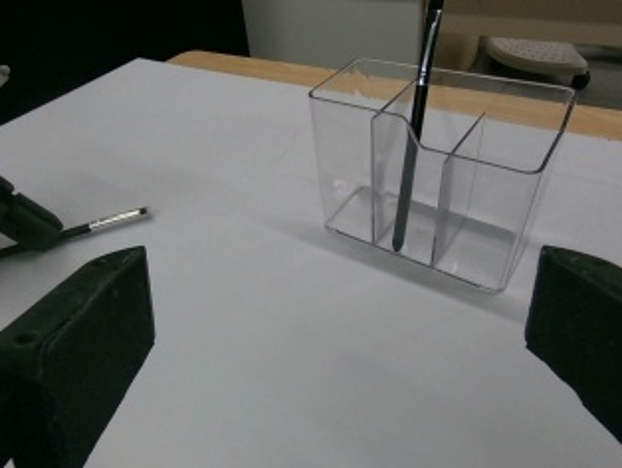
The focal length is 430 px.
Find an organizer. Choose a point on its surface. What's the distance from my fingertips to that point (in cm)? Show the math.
Where the fingertips would meet: pixel (334, 263), depth ≈ 11.2 cm
Organizer: pixel (494, 119), depth ≈ 24.5 cm
Forward = object depth - fingertip depth = 24.5 - 11.2 = 13.3 cm
Right of the fingertips ≈ 10.2 cm
Down from the fingertips ≈ -7.4 cm
Distance = √(forward² + right² + down²) = √(13.3² + 10.2² + (-7.4)²) = 18.3 cm
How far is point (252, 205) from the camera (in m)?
0.341
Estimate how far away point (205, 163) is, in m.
0.397
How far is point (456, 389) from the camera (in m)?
0.211
